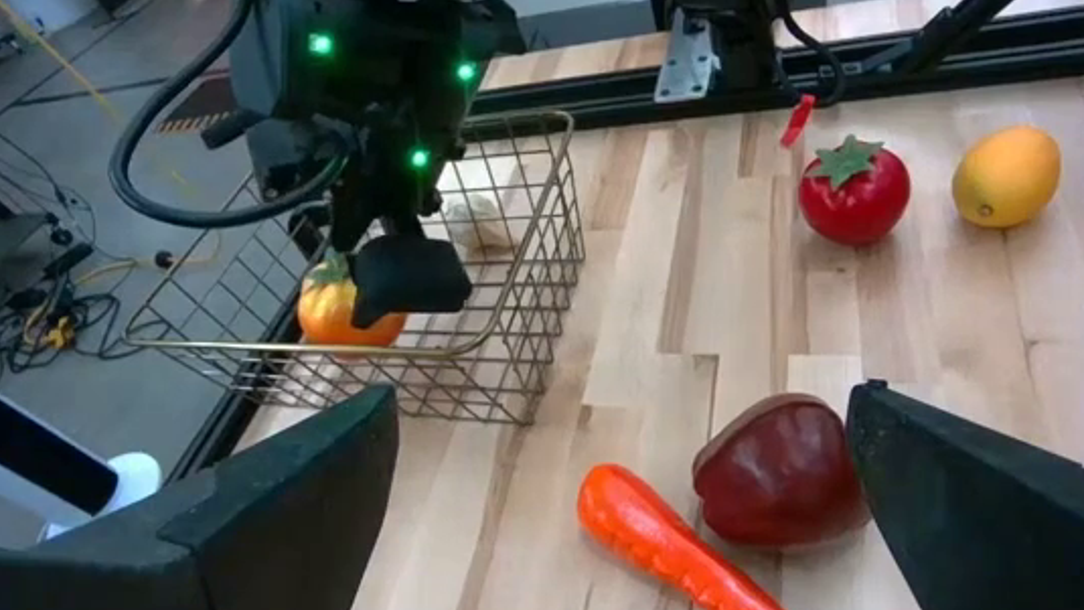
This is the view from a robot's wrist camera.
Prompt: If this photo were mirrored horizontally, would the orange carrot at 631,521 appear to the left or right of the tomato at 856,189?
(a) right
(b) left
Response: (a) right

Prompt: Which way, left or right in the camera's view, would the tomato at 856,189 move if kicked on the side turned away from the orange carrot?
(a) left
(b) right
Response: (a) left

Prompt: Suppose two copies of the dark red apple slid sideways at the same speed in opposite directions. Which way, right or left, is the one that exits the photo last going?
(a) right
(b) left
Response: (b) left

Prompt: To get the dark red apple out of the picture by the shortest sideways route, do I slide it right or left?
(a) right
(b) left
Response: (a) right

